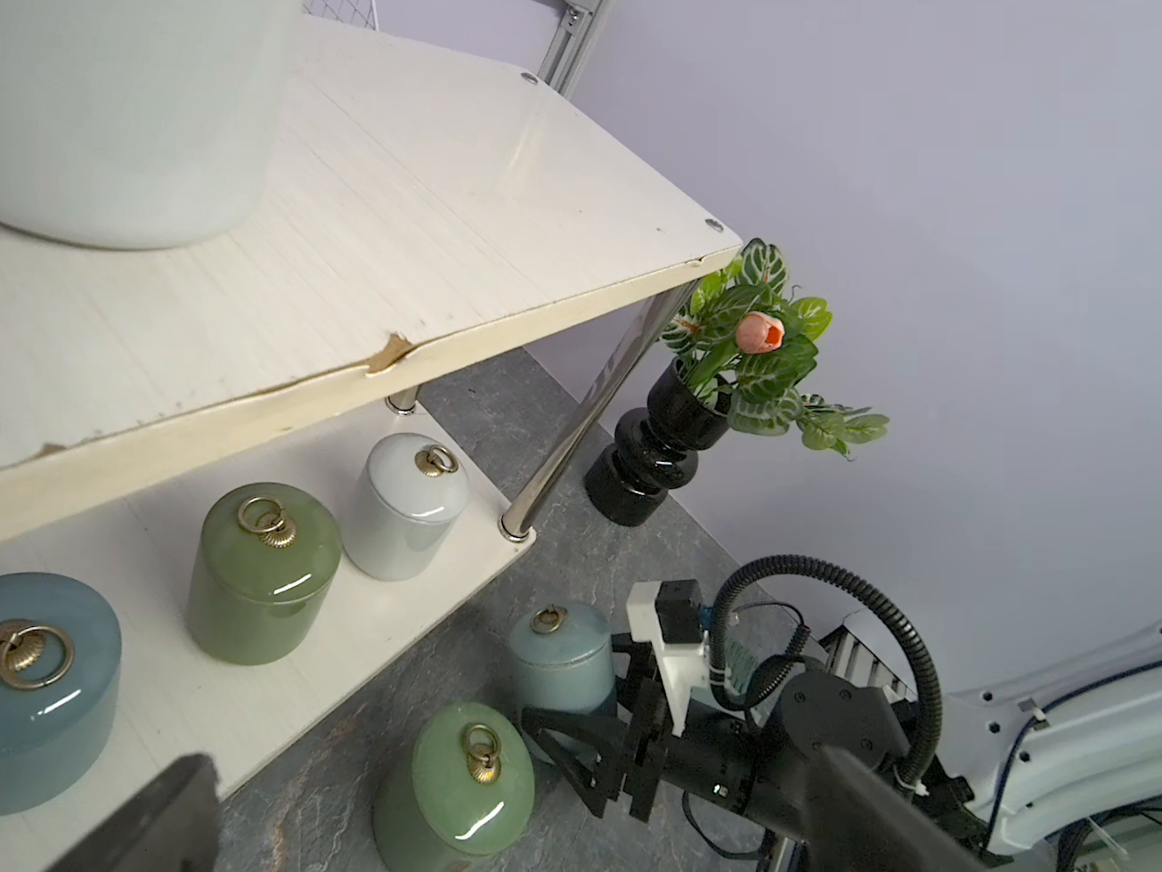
Determine whether the white canister at [410, 496] is wider than 10cm. True or false?
Answer:
false
What distance separates the white canister at [410, 496] from the camera in cm? Tell me briefly.
Answer:
Close to 39.1cm.
Longest visible extent of the white canister at [410, 496] in cm? Tell me briefly.
Answer:
Roughly 10.0cm at its longest.
